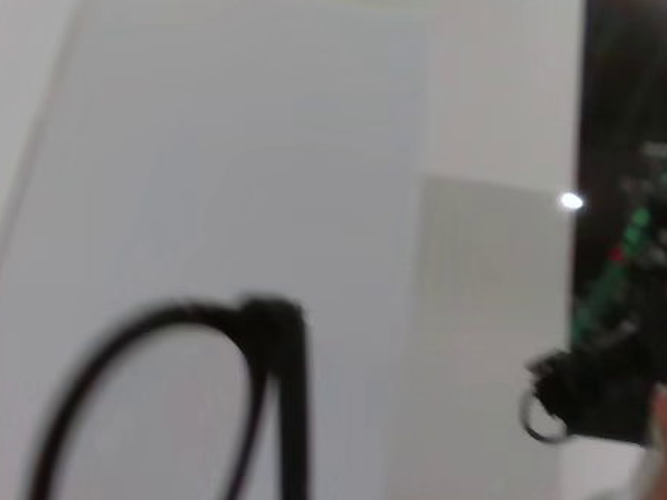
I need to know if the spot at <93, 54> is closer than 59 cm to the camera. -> No
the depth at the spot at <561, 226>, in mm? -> 2051 mm
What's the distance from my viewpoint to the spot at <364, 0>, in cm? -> 230.3 cm
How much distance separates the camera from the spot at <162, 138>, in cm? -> 95.8 cm
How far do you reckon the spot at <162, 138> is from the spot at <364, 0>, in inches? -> 57.5 in
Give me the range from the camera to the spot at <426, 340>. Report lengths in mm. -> 1945 mm
